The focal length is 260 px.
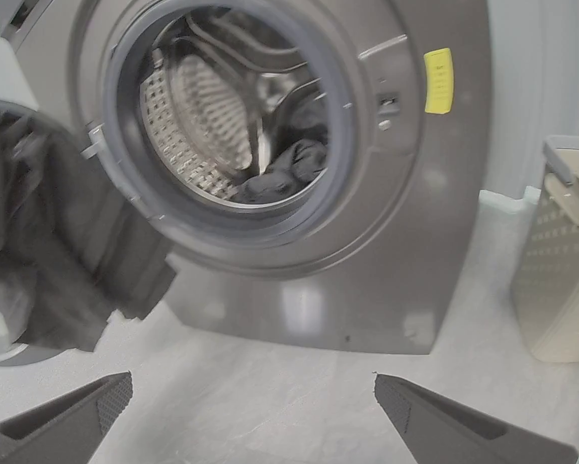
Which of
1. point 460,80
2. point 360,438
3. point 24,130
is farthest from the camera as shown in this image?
point 360,438

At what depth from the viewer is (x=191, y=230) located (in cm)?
39.6

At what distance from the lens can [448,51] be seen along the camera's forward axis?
0.178 metres

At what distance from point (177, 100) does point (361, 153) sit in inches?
18.95

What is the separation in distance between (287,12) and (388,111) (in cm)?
12.6

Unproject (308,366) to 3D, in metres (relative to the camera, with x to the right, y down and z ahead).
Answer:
(0.045, 0.278, 0.509)

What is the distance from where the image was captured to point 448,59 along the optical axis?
0.597ft

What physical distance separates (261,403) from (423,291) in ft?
1.206

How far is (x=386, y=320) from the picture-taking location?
0.410m

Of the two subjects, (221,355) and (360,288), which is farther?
(221,355)

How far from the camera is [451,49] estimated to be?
176 millimetres

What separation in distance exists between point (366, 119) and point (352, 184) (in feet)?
0.241

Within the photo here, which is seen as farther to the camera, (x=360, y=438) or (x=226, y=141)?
(x=226, y=141)

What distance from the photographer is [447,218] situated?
27.6 cm

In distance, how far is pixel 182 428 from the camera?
42.6 cm

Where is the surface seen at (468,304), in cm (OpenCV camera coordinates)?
(41.4, 15.8, 53.3)

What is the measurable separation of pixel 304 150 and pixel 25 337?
53.6 cm

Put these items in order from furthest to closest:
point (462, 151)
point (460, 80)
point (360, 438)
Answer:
point (360, 438), point (462, 151), point (460, 80)

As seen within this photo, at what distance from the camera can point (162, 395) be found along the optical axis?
0.492 m

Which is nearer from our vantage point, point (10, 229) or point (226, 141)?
point (10, 229)

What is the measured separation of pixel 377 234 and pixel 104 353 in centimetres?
80.1

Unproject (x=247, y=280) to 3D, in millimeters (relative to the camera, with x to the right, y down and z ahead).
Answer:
(-69, 81, 430)

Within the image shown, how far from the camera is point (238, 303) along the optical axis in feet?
1.584
